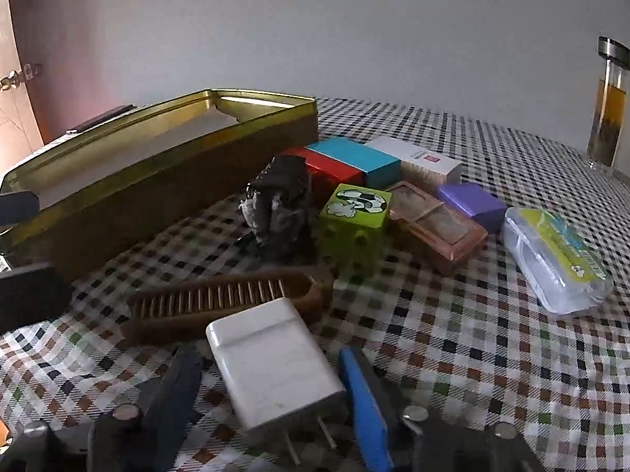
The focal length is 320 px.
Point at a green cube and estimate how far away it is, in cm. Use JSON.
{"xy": [352, 217], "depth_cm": 14.4}
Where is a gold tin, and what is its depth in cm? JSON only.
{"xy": [82, 229], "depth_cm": 17.0}
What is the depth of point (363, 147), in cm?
21.2
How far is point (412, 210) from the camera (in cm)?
16.9
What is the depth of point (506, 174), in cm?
23.6
